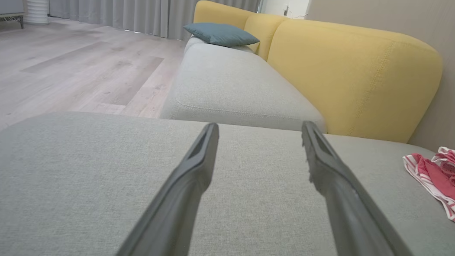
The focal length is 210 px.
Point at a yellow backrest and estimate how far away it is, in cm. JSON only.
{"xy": [363, 71], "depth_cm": 69.4}
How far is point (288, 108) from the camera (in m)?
0.74
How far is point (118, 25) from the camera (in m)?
3.22
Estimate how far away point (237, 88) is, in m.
0.75
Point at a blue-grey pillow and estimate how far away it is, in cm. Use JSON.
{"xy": [223, 35], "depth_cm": 165.5}
